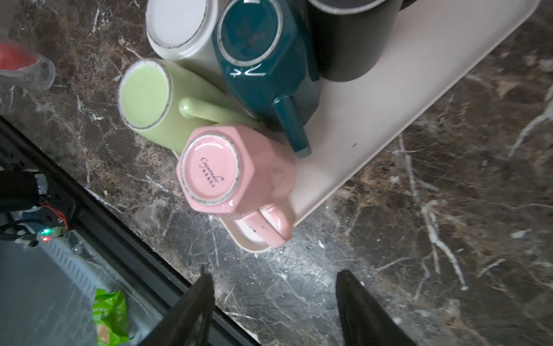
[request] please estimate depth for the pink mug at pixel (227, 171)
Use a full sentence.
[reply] The estimated depth of the pink mug at pixel (227, 171) from the camera is 13.1 centimetres.
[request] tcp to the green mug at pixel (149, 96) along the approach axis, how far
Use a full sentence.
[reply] Moving straight along its axis, the tool tip reaches the level of the green mug at pixel (149, 96) after 10.9 centimetres.
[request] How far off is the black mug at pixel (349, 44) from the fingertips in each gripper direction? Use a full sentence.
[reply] The displacement from the fingertips to the black mug at pixel (349, 44) in the end-effector frame is 6.5 centimetres to the right, 10.4 centimetres up and 13.1 centimetres forward.
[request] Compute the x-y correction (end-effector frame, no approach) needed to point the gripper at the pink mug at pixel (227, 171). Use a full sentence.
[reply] To aim the arm at the pink mug at pixel (227, 171), jog it 3.2 centimetres to the left and 2.9 centimetres up.
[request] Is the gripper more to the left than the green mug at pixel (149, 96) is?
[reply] No
